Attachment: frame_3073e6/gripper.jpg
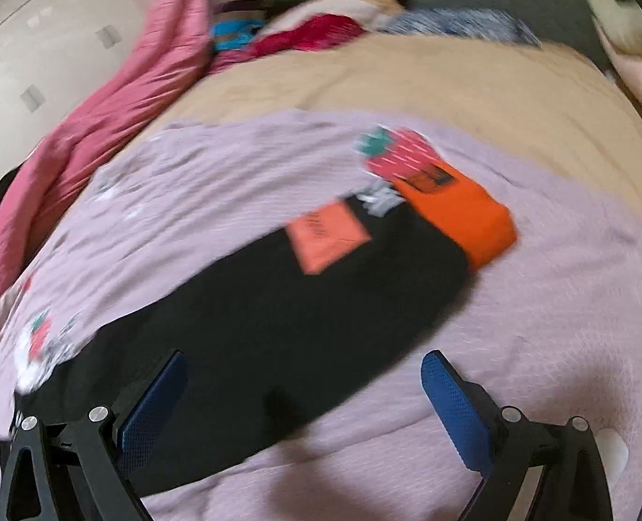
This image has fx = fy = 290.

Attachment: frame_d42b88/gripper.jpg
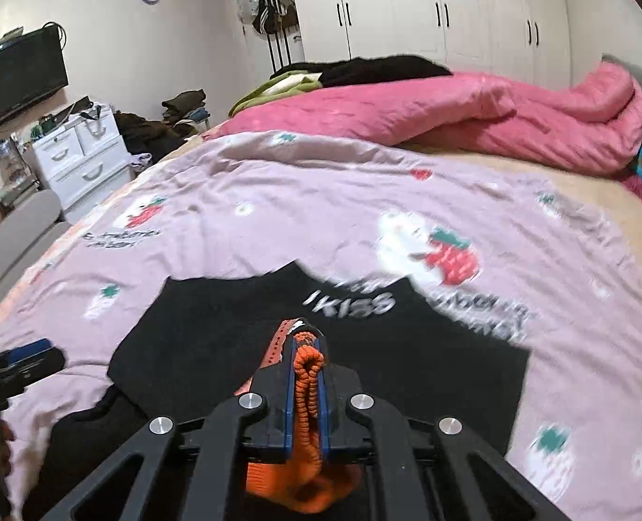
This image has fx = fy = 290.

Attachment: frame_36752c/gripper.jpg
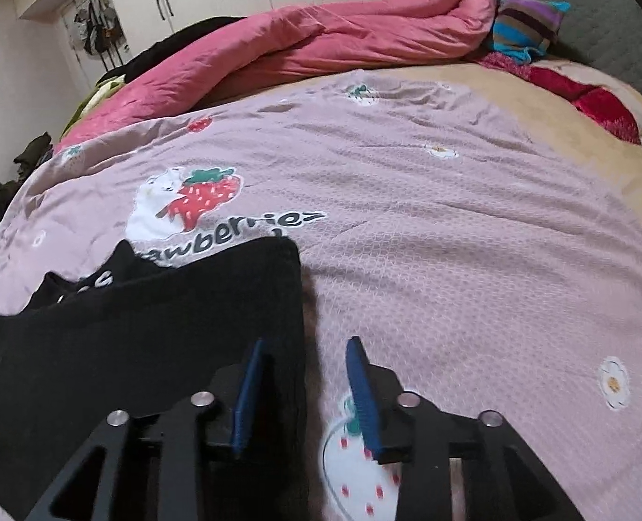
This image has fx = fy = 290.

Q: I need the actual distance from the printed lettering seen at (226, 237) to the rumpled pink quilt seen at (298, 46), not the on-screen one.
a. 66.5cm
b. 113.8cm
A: a
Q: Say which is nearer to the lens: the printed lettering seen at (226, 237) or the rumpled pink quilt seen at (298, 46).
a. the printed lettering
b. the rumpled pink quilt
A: a
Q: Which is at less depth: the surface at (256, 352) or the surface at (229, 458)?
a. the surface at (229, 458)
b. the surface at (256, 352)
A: a
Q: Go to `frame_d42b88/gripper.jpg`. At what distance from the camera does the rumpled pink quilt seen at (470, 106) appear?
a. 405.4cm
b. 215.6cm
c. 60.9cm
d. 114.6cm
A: c
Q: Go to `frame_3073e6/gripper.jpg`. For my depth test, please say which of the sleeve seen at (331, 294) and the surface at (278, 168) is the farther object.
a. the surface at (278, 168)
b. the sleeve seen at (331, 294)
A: a
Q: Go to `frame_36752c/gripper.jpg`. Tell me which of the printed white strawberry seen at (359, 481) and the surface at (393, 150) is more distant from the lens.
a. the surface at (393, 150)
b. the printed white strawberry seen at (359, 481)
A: a
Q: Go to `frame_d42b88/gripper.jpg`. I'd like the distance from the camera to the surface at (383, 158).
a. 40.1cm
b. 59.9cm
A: b
